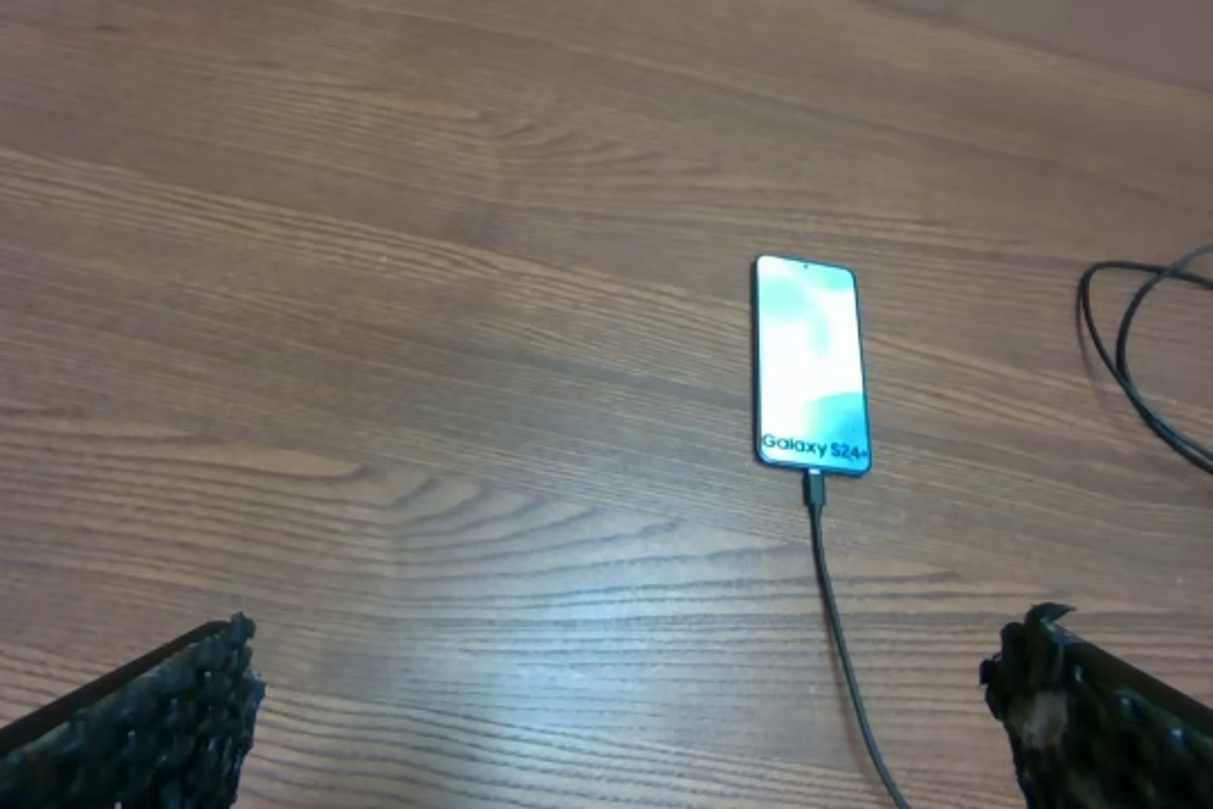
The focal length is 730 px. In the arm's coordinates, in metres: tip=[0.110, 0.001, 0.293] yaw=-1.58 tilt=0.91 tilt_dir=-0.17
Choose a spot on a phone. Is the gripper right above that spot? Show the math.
Phone: at (814, 425)
Spot straight below the gripper: (476, 725)
Gap right in the image ≈ 0.198 m
Gap up in the image ≈ 0.178 m
Image right, in the arm's axes = (cos(yaw), sin(yaw)) = (cos(-1.58), sin(-1.58)) = (-0.009, -1.000)
Image up, in the arm's axes = (-sin(yaw), cos(yaw)) = (1.000, -0.009)
Move = gap right × image right + gap up × image up = 0.198 × (-0.009, -1.000) + 0.178 × (1.000, -0.009) = (0.176, -0.200) m
Goal = tip + move = (0.110, 0.001) + (0.176, -0.200) = (0.286, -0.199) m
Length of the move = √(0.176² + (-0.200)²) = 0.266 m
Lined up (within 0.02 m)? 0.266 ≥ 0.02, so no
